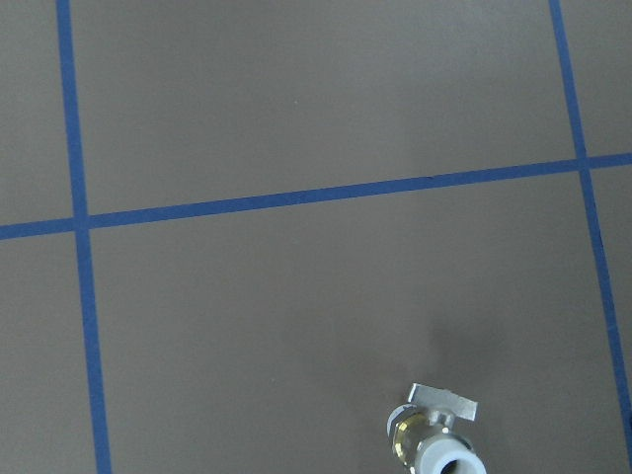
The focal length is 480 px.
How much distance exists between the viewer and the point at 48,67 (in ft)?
1.215

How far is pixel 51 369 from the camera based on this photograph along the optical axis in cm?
34.6

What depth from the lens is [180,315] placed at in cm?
36.2

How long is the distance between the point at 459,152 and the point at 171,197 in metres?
0.234

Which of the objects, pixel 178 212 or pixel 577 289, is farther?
pixel 577 289

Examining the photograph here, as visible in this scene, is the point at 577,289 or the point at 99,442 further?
the point at 577,289

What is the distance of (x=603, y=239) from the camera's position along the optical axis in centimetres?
41.7

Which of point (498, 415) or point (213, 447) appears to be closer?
point (213, 447)

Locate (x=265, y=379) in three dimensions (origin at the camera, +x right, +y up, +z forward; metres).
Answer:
(-0.069, -0.108, 0.367)

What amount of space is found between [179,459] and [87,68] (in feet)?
1.000

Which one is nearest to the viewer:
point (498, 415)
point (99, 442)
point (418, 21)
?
point (99, 442)

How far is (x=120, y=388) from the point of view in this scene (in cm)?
35.2

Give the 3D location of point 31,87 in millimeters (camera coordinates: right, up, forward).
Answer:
(-247, 115, 364)

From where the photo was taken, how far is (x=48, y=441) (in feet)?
1.118

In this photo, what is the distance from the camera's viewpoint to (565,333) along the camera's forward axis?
402 mm

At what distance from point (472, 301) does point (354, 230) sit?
0.370ft

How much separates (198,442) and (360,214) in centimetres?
21.1

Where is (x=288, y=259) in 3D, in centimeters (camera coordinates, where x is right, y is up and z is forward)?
(-5.3, -1.7, 37.7)

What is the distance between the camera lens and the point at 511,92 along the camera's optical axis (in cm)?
41.7

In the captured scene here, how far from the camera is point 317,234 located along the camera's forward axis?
0.383 metres

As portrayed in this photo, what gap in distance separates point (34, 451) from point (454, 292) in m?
0.330

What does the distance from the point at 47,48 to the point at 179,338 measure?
247mm

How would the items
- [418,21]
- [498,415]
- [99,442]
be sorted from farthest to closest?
[418,21] > [498,415] > [99,442]
